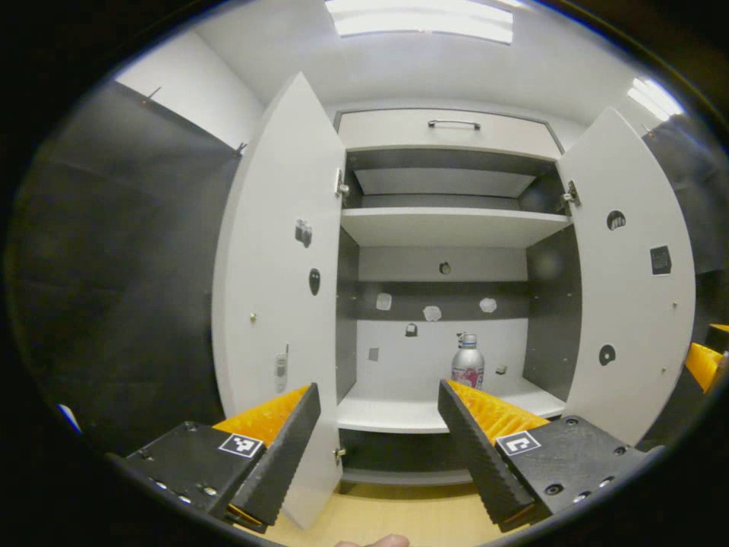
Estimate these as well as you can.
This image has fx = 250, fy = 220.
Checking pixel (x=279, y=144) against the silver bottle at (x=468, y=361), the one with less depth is pixel (x=279, y=144).
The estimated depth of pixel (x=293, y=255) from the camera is 251 mm.
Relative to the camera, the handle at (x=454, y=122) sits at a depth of 404 mm.
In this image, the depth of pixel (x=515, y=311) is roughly 562 mm.
